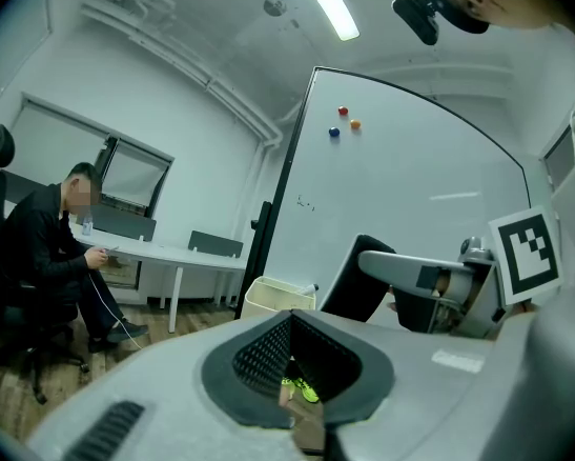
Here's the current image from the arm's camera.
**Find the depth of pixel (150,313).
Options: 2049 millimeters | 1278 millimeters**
1278 millimeters

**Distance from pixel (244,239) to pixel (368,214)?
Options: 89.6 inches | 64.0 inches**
89.6 inches

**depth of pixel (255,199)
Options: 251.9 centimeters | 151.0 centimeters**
251.9 centimeters

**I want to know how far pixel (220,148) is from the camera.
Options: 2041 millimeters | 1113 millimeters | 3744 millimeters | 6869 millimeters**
2041 millimeters

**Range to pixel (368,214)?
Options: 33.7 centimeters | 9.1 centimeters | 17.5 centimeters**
33.7 centimeters

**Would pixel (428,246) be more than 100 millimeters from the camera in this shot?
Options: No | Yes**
Yes

